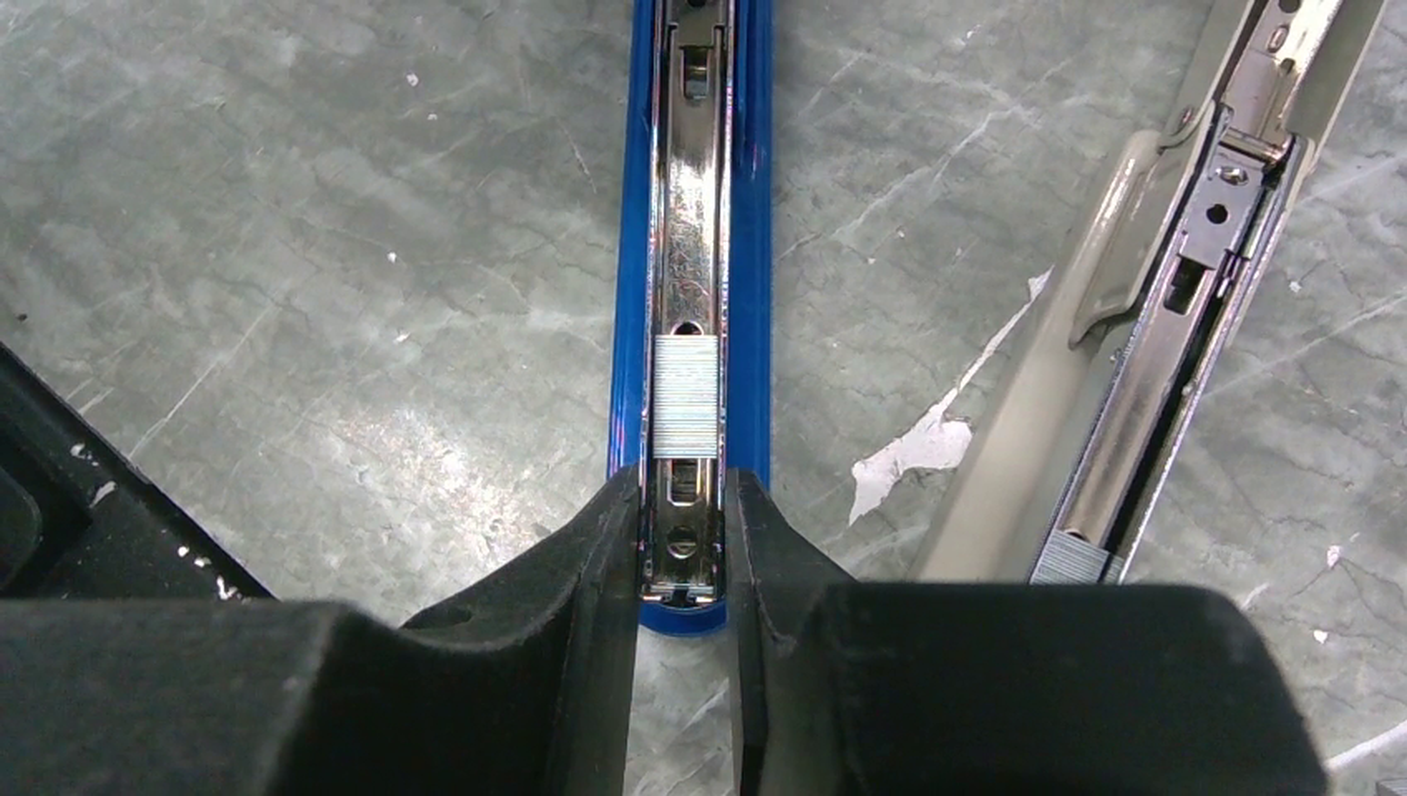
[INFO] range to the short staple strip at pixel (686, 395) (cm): 14.1
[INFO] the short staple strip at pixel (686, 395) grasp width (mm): 12
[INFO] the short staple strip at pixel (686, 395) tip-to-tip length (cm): 2.4
